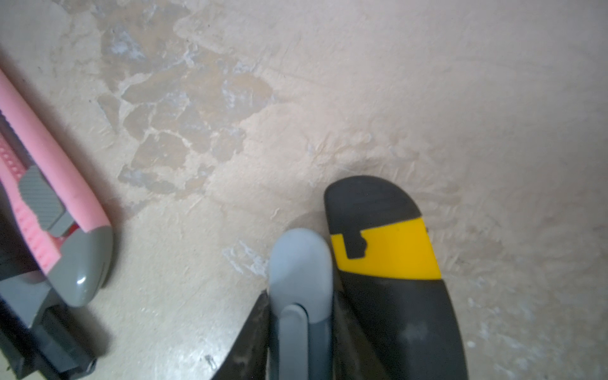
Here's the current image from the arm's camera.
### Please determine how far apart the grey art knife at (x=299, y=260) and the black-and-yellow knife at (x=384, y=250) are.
3.4 centimetres.

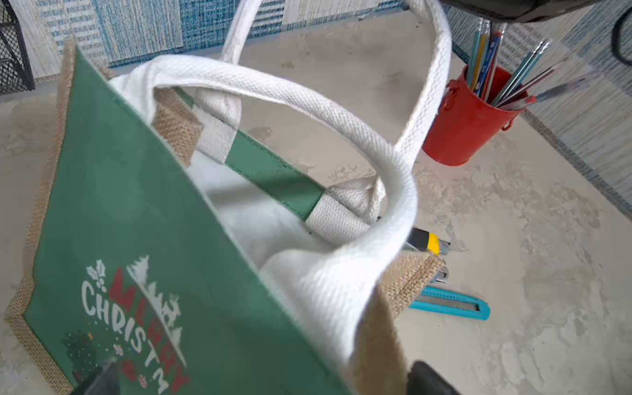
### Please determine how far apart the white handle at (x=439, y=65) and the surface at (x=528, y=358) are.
37.8 centimetres.

